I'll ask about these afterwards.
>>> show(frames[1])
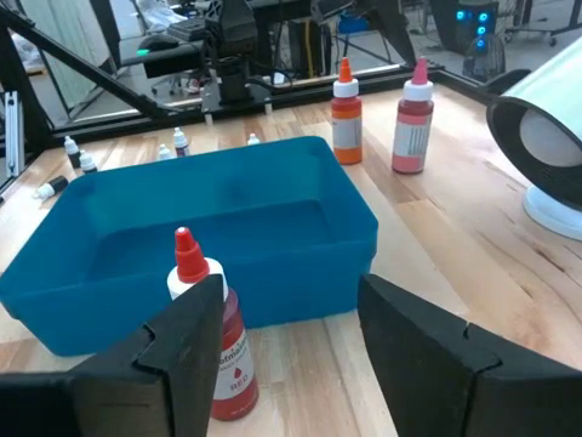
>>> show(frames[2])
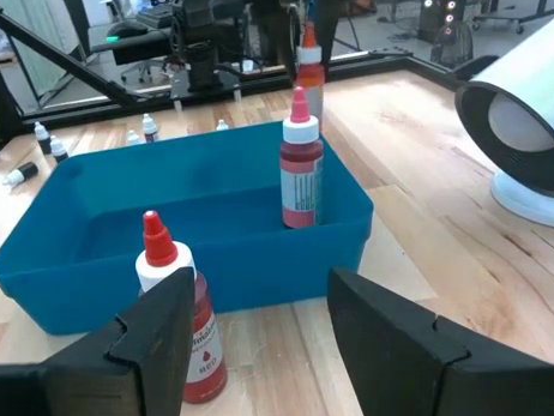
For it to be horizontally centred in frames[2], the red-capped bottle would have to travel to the right.
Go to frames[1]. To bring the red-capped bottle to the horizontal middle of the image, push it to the left.
